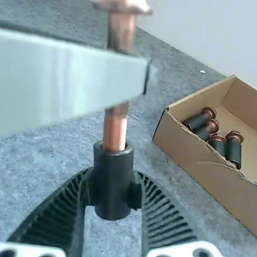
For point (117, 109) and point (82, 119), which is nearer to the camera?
point (117, 109)

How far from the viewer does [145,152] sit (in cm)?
27.3

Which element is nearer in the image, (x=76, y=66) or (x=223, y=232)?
(x=76, y=66)

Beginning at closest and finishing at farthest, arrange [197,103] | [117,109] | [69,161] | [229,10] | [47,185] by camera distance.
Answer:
[117,109]
[47,185]
[69,161]
[197,103]
[229,10]

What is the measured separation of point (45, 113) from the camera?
0.06 metres

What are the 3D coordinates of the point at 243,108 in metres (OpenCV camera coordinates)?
(0.167, -0.029, 0.351)

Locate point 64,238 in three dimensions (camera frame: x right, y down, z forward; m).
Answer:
(-0.021, 0.036, 0.080)

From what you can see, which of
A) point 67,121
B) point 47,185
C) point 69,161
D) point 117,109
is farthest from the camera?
point 67,121

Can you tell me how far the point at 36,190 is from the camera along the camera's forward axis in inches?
8.30

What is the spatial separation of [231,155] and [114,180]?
0.21 meters

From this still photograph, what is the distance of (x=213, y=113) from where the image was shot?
0.33 m

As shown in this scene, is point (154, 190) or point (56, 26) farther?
point (56, 26)

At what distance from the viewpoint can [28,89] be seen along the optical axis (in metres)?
0.05

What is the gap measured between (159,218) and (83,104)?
0.05 m

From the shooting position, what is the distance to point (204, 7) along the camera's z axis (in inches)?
16.82

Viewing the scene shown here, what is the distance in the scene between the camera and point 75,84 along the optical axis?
65 mm

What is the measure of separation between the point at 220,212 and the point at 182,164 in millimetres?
61

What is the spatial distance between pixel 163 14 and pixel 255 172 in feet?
1.12

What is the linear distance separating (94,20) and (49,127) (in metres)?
0.31

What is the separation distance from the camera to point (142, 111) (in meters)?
0.32

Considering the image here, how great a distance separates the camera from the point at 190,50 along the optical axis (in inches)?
18.72

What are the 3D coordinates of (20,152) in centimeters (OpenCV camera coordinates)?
(-10.4, 2.3, 23.3)

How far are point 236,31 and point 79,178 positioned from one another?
1.350ft
